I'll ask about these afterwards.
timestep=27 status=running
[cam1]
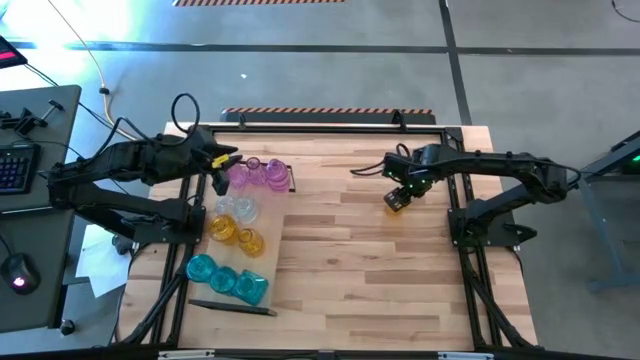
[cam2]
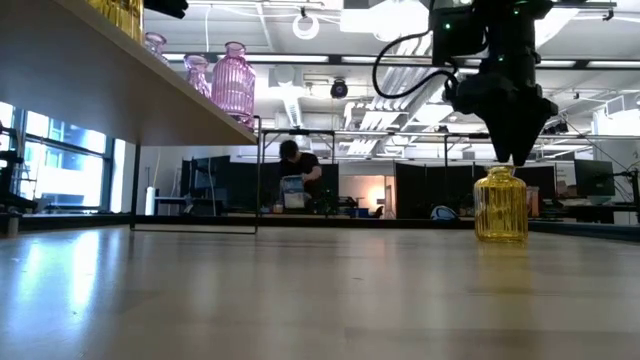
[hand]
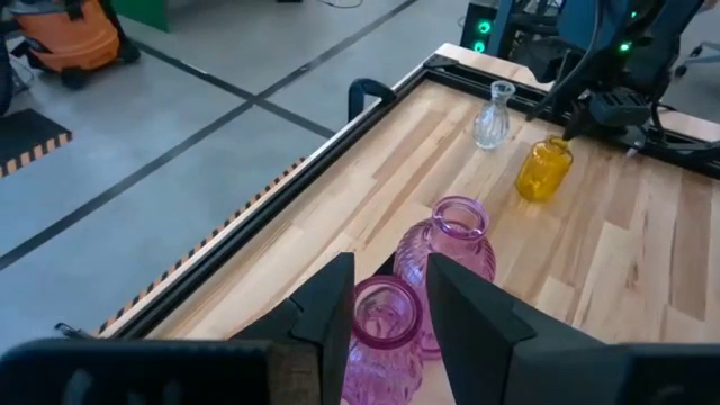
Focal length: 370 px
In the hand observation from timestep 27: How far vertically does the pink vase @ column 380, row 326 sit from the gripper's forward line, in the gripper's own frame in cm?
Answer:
5.6 cm down
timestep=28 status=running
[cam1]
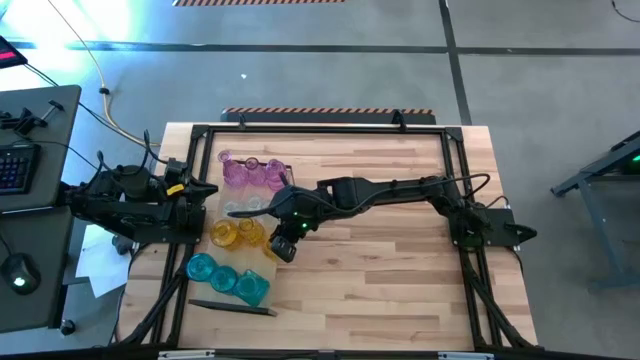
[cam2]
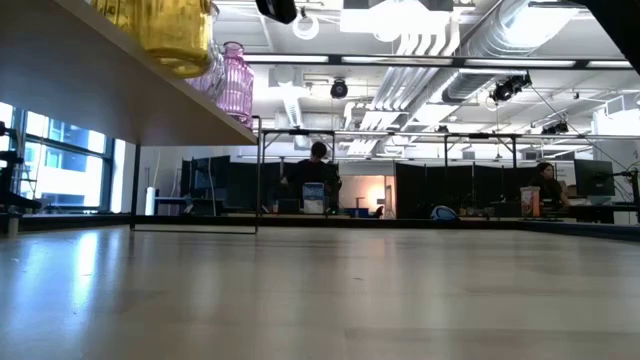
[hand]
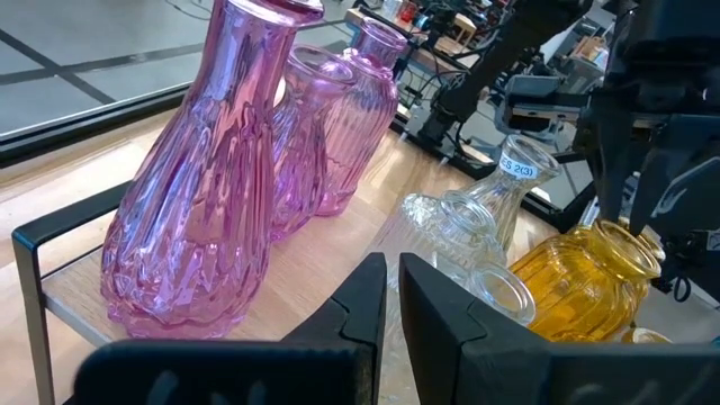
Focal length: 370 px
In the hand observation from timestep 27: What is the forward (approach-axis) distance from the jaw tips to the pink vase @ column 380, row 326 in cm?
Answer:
4.4 cm
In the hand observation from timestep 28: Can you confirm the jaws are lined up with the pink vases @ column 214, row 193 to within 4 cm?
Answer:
nope
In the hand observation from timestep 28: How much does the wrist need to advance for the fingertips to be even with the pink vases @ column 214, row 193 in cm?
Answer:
2.4 cm
